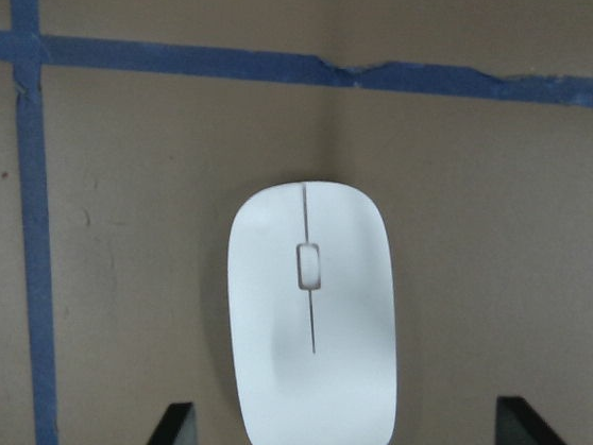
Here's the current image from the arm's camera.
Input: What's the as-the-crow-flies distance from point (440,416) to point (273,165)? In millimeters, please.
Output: Looks like 124 mm.
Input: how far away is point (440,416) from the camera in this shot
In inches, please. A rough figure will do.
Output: Somewhere near 8 in.
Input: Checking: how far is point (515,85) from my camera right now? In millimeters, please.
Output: Maybe 171 mm.
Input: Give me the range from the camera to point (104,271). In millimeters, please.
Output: About 194 mm from the camera.
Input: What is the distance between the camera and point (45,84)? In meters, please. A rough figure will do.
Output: The depth is 0.18 m.
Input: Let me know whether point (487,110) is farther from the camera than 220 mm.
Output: Nope.
